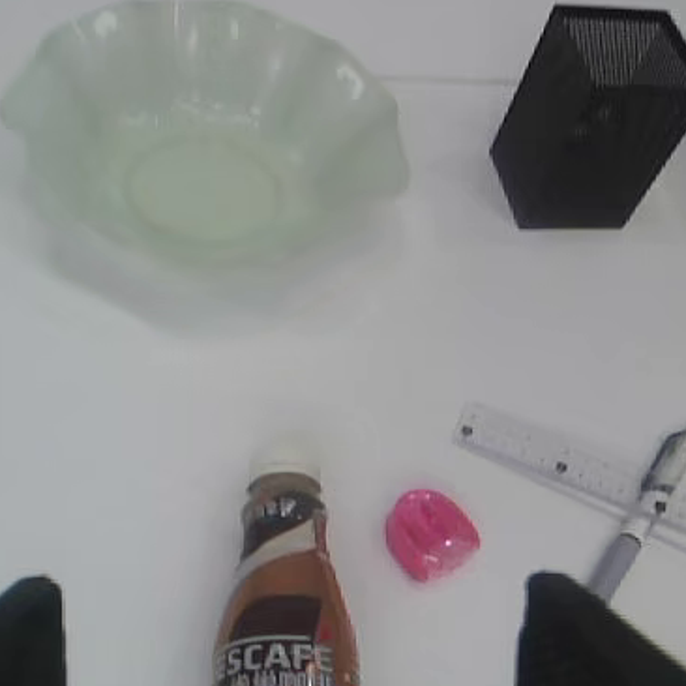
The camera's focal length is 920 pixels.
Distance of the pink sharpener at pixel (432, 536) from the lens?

Close to 16.6 in.

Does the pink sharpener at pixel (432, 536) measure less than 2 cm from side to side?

no

